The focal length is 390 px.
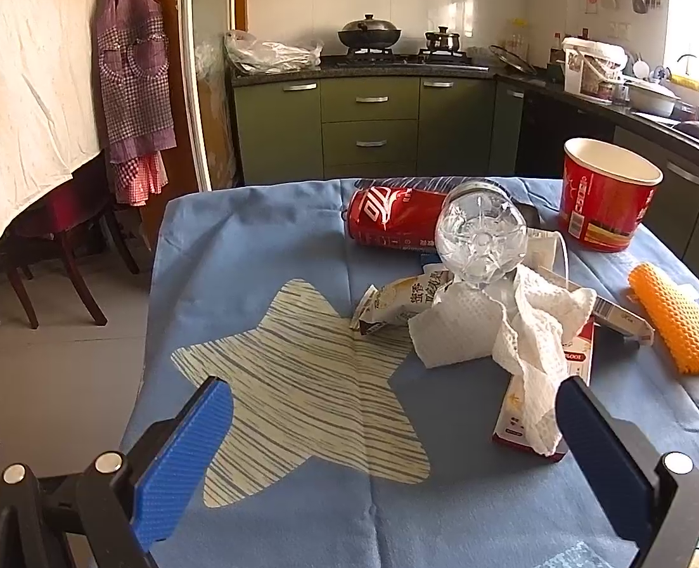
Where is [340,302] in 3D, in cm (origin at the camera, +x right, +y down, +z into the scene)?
(-0.8, 1.7, 35.0)

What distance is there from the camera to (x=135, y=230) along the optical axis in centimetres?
170.9

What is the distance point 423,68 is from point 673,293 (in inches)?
66.51

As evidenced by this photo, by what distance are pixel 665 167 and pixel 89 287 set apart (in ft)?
7.721

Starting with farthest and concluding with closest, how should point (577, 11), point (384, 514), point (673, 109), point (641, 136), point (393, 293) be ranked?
point (577, 11) > point (673, 109) > point (641, 136) > point (393, 293) > point (384, 514)

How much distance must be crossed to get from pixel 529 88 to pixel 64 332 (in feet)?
7.455

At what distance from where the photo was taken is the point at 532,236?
1.127ft

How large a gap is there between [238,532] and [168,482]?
0.485 feet

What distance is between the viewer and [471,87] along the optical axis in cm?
166.9

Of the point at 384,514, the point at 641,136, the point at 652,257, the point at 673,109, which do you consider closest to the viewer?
the point at 384,514

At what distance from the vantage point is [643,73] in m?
1.101

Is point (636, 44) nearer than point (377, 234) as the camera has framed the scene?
No

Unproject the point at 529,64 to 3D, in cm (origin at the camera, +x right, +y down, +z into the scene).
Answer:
(107.7, -136.0, 193.9)

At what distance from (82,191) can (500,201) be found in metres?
1.520

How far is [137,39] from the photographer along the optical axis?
2.973 ft

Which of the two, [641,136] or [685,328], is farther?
[641,136]

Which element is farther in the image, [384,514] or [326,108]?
[326,108]

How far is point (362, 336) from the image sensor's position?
31.3 cm

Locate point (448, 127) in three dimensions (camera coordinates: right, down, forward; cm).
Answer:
(48.0, -78.3, 178.8)

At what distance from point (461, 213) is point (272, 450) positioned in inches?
7.77

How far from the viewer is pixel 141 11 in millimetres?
859

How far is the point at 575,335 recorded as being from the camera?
0.238 metres

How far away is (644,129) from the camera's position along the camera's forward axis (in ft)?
2.652
